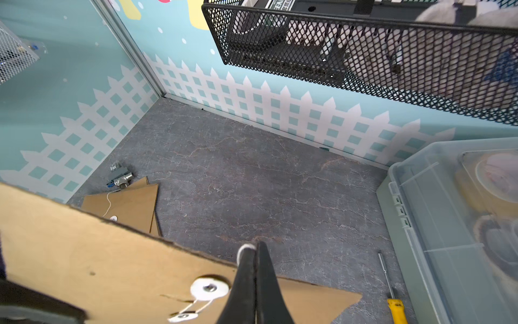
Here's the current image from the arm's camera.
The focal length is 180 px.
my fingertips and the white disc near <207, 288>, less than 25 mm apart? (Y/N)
N
